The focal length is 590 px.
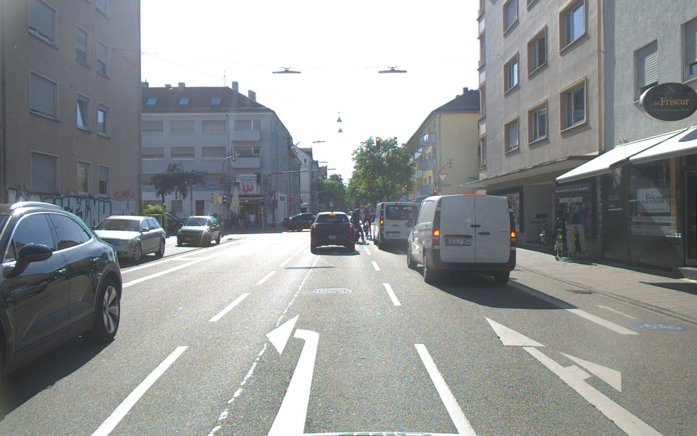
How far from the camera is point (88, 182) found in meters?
26.2

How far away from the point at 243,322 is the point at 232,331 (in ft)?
2.02

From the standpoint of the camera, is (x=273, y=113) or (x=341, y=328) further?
(x=273, y=113)

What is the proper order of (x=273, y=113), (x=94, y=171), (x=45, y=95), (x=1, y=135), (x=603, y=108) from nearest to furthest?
(x=603, y=108) → (x=1, y=135) → (x=45, y=95) → (x=94, y=171) → (x=273, y=113)

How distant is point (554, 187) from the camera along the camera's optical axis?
21690 mm

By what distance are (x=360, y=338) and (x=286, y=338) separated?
0.90 metres

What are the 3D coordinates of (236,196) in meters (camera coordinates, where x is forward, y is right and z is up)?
(60.75, -12.23, 1.83)

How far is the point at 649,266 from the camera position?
15.3 metres

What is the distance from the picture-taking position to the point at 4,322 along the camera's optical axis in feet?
15.5

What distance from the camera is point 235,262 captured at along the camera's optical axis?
62.0 ft

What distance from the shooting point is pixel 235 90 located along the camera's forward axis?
2756 inches

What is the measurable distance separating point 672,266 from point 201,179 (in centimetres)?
5285

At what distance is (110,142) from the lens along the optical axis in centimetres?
2833

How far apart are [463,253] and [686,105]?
5902 millimetres

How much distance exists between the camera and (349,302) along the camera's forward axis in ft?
32.6

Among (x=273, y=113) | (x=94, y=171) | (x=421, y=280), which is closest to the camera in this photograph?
(x=421, y=280)

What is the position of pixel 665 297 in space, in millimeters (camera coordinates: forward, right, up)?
(10410, 5539, -1408)

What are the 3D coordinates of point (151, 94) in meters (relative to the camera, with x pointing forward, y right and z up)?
(69.25, -23.89, 13.51)

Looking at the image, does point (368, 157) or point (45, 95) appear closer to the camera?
point (45, 95)

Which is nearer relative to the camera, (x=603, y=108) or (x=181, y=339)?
(x=181, y=339)

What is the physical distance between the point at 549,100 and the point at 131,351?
19.5 metres

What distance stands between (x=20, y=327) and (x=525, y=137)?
76.5ft

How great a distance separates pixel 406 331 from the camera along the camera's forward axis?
7465mm
